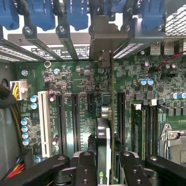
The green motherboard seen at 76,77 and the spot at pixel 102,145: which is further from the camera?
the green motherboard seen at 76,77
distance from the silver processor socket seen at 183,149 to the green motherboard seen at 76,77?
about 18.7 cm
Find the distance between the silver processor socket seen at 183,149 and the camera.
about 21.8 cm
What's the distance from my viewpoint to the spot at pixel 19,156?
about 19.2 cm
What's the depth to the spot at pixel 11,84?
about 18.1 cm
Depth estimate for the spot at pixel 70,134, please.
about 21.2 cm
